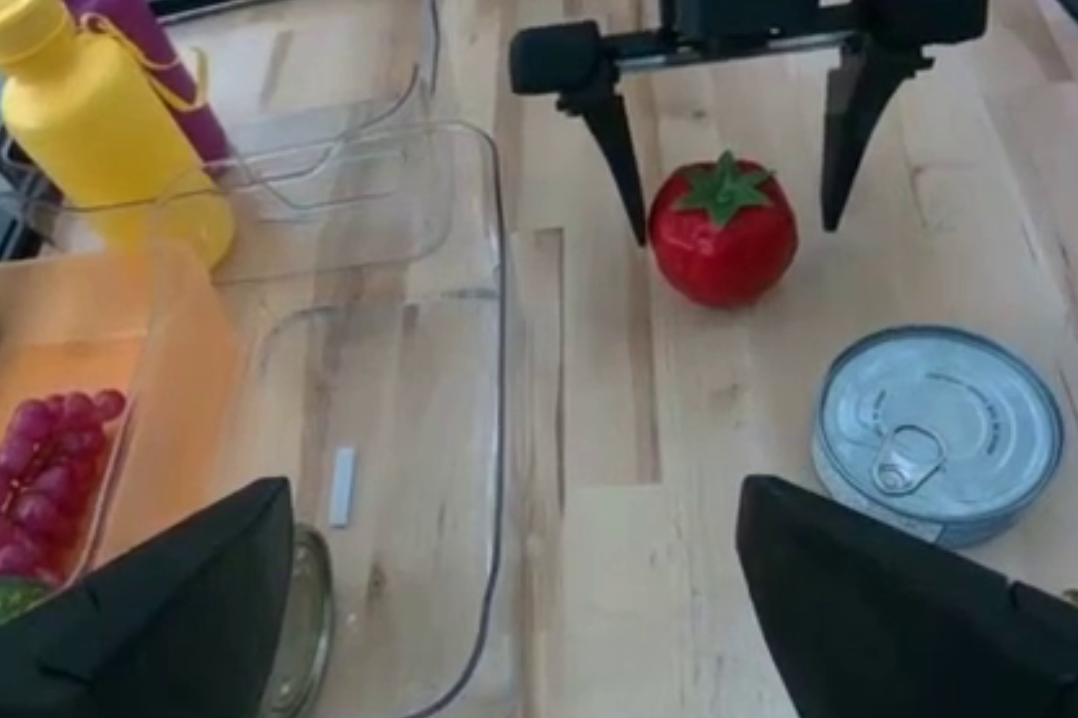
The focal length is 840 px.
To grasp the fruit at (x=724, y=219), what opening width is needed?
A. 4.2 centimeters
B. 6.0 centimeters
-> B
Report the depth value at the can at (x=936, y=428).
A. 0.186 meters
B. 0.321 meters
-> B
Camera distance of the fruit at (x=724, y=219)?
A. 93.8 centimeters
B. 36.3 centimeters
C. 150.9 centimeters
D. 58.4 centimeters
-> B
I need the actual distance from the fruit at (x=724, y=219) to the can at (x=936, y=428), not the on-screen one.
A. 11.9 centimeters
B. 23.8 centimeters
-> A
